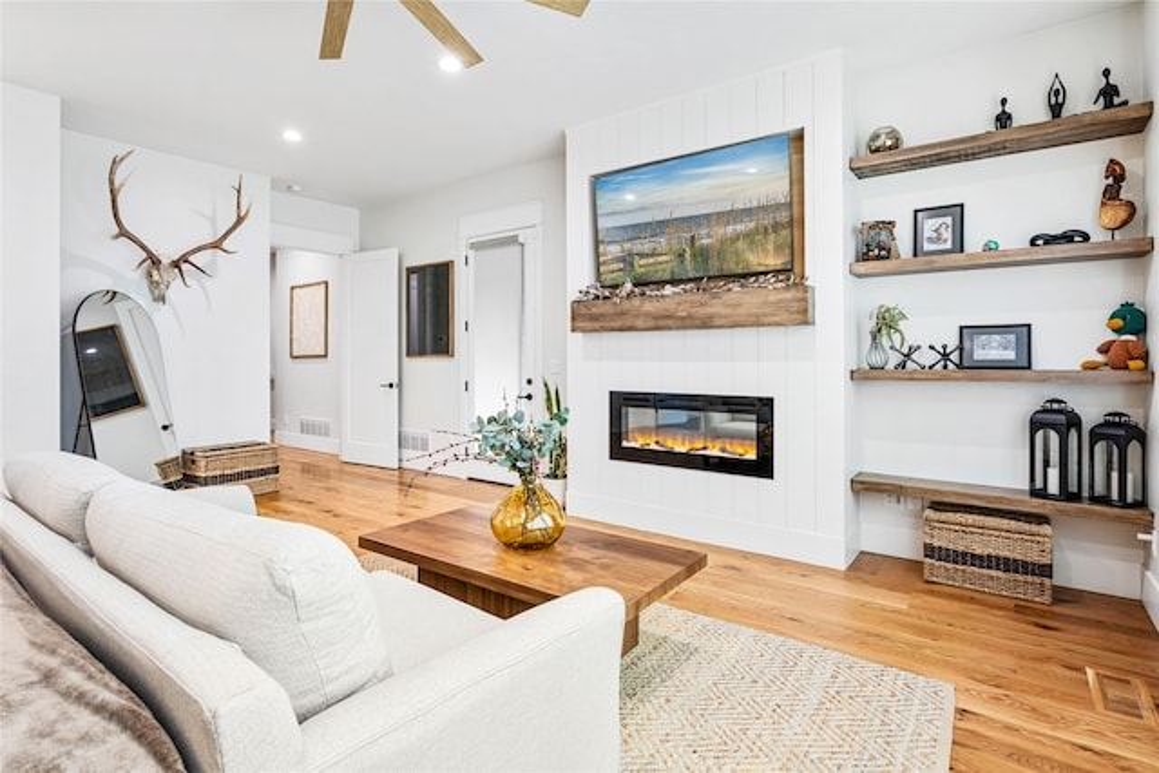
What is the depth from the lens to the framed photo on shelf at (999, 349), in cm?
310.9
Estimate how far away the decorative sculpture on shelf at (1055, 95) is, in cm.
294.9
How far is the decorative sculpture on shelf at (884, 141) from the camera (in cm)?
327.5
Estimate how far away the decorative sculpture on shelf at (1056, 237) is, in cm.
287.5
